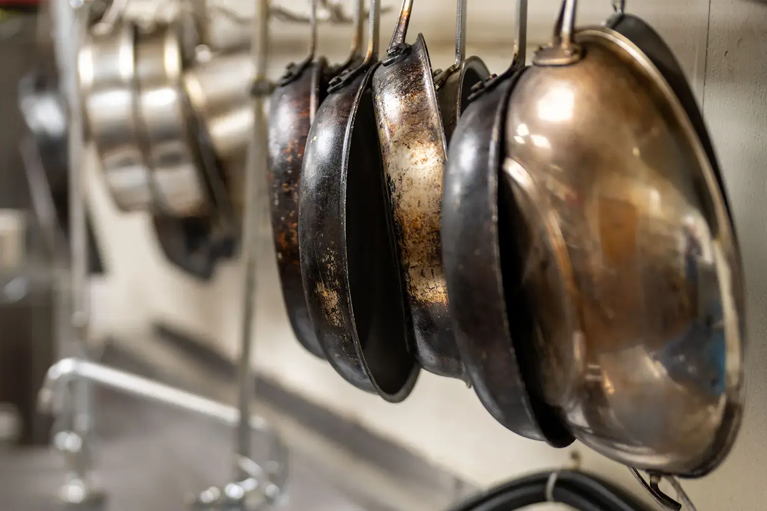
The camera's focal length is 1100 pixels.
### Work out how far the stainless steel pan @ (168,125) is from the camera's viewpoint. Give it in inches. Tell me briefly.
Maybe 50.6 inches.

